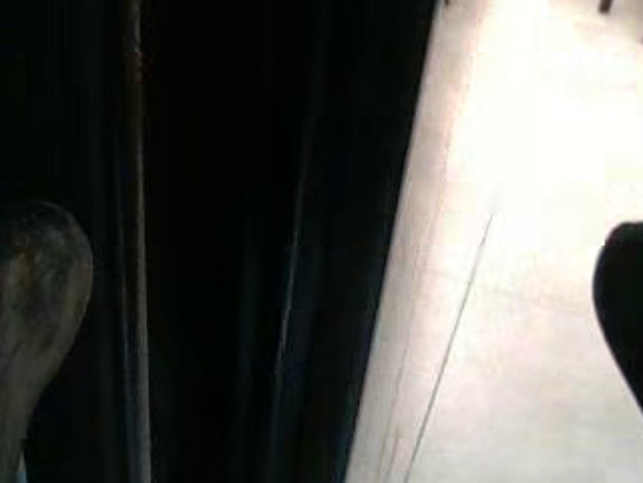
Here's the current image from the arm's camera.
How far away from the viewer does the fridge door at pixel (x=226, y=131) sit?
~134 mm
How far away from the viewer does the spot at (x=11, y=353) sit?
~78 mm
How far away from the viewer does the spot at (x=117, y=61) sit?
~125 mm
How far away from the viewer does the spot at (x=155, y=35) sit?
~123 mm
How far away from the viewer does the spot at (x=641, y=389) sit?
~95 mm
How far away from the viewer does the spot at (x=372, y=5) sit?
~123 mm
